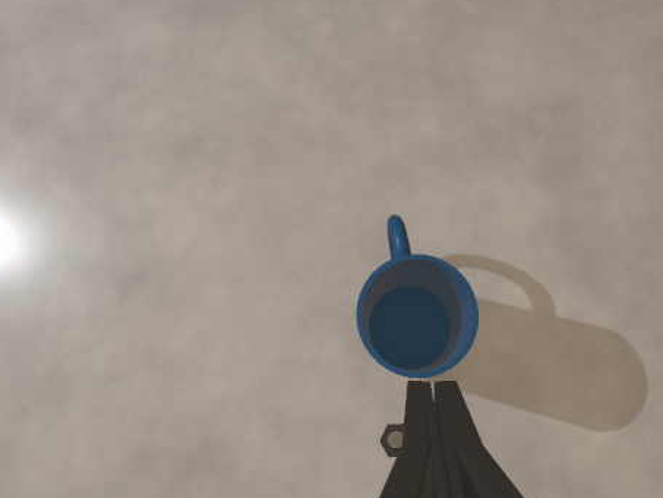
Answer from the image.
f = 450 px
### distance from camera to the mug at pixel (416, 311)? [cm] Number only.
33.2

### Tell me how far into the scene the point at (489, 112) sits, measured from the camera. [cm] Number only.
36.8

### Need depth of the point at (638, 123) from the camera. [cm] Number only.
34.9

